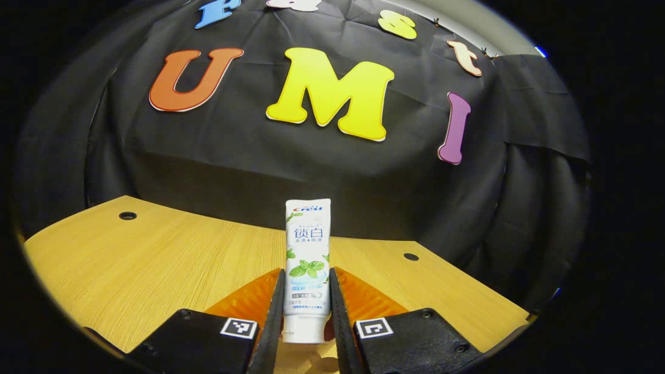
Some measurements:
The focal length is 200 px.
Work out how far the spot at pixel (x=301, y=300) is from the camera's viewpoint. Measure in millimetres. Roughly 96 millimetres from the viewpoint.
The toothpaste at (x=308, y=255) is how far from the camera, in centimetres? The toothpaste at (x=308, y=255) sits about 11.9 centimetres away.
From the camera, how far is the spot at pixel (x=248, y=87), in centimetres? The camera is 43.1 centimetres from the spot at pixel (x=248, y=87).
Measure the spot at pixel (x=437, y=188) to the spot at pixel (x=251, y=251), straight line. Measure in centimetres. Estimated: 62.0 centimetres.
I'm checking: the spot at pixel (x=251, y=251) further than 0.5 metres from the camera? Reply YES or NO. NO
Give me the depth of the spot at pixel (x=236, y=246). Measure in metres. Approximately 0.357 metres.
